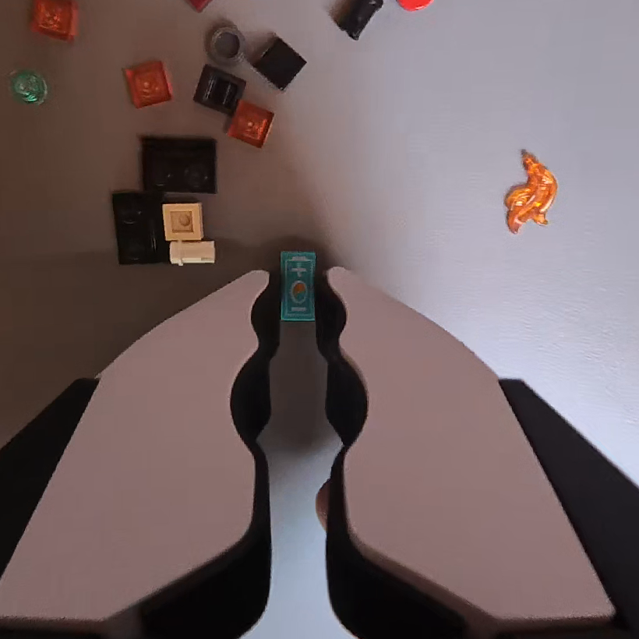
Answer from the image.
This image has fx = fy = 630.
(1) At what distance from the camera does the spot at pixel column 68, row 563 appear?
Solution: 6.8 centimeters
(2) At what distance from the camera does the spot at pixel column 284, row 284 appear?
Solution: 14.5 centimeters
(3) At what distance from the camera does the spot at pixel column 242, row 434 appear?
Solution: 8.8 centimeters
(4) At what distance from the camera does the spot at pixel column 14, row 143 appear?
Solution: 13.6 centimeters
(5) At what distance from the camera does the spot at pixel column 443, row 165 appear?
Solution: 13.9 centimeters
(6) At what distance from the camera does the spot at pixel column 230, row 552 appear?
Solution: 6.9 centimeters
